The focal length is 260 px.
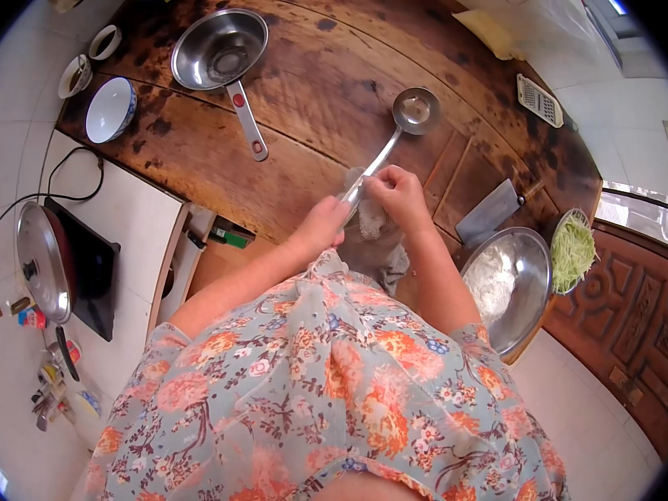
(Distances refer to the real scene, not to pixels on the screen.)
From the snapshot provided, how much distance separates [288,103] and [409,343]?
0.435 m

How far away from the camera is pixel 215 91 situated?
39.0 cm

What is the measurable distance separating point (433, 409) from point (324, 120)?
45.3 cm

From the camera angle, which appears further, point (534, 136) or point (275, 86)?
point (534, 136)

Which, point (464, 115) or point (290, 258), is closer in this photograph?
point (290, 258)

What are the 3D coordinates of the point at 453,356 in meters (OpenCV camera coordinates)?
(0.090, 0.077, 0.164)

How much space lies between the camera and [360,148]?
0.441 m

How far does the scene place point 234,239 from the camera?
3.315 feet

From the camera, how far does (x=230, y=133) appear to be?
1.369 feet

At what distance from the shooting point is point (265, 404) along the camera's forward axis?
12.1 cm

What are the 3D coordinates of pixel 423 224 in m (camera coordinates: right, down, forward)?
(0.119, -0.035, 0.325)

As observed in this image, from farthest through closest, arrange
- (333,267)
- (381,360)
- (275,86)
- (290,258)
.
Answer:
(275,86)
(290,258)
(333,267)
(381,360)

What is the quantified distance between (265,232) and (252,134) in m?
0.189

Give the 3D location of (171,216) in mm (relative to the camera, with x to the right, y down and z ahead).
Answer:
(-316, -72, 428)

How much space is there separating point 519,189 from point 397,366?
554 mm

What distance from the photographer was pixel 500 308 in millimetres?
503

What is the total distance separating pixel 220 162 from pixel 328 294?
1.238 ft

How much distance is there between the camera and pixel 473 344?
271 mm

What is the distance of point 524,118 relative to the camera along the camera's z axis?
42.9 cm

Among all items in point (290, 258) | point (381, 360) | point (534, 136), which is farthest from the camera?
point (534, 136)

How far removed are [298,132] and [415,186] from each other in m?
0.234

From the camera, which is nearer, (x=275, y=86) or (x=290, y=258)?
(x=290, y=258)

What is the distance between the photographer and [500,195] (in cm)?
47.2
